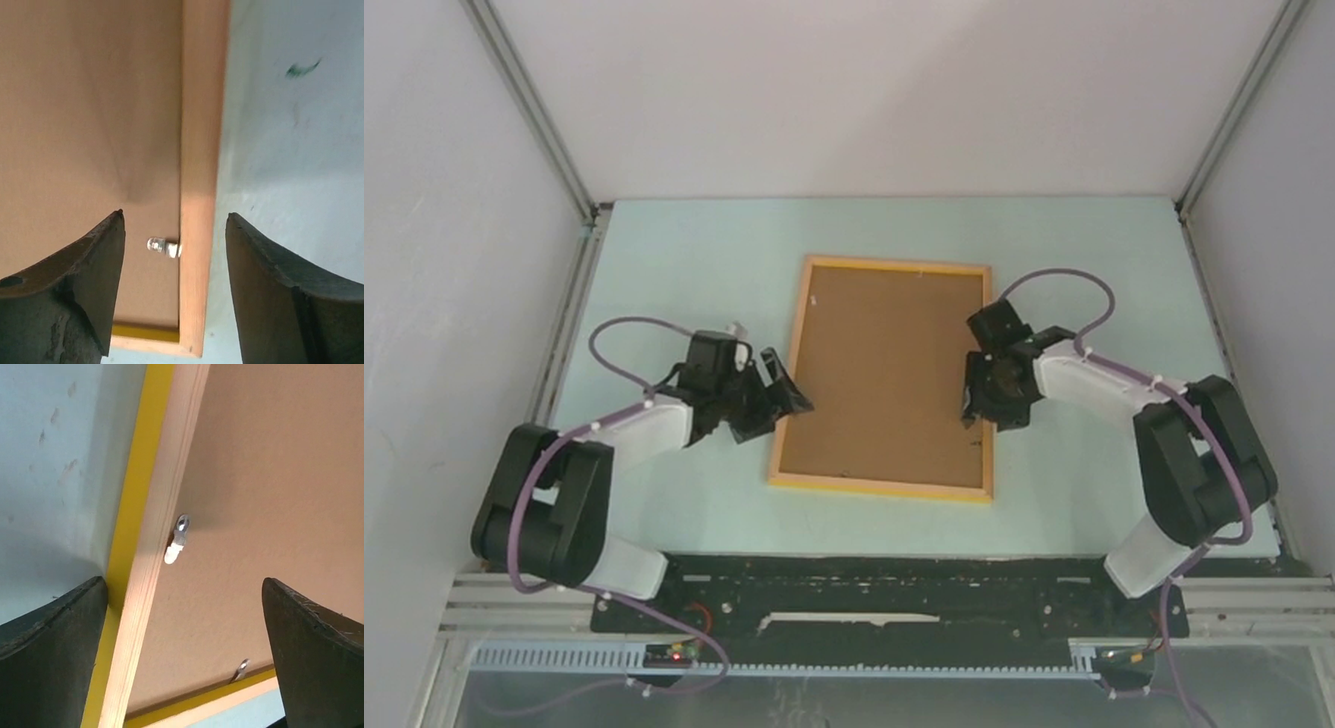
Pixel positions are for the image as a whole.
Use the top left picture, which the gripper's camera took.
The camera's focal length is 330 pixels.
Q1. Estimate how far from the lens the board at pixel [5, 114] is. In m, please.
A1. The depth is 0.151 m.

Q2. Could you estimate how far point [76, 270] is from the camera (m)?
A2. Depth: 0.082 m.

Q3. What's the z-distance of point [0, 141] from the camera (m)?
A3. 0.159 m, roughly.

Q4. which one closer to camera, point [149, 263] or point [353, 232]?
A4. That would be point [353, 232].

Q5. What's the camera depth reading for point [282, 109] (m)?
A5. The depth is 0.136 m.

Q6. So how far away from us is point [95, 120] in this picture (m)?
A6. Around 0.147 m.

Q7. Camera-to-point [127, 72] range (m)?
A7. It's about 0.133 m away.

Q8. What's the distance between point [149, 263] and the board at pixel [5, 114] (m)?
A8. Somewhere around 0.110 m.

